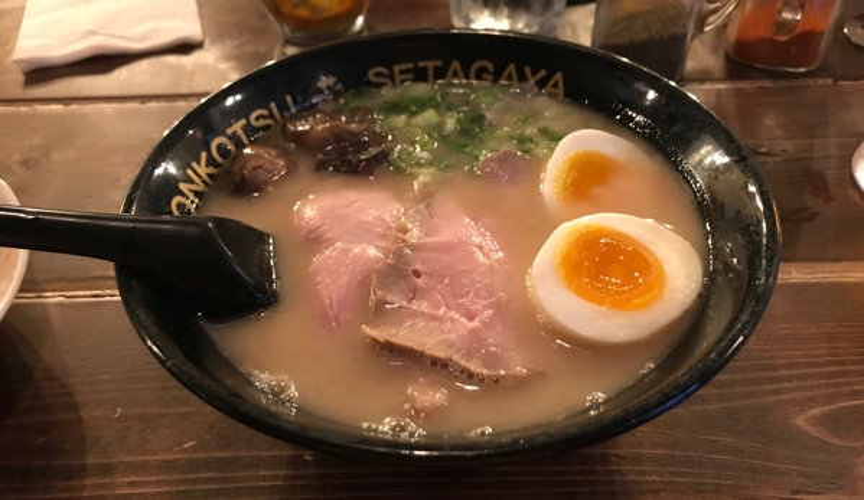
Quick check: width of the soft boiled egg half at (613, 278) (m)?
Roughly 0.040 m.
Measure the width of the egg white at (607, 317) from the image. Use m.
It's about 0.039 m across.
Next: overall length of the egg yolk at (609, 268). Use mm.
I'd put the egg yolk at (609, 268) at 35 mm.
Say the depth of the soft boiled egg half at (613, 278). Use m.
0.284 m.
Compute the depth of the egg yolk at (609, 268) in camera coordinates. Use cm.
The camera is 28.7 cm from the egg yolk at (609, 268).
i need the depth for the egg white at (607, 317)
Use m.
Looks like 0.274 m.
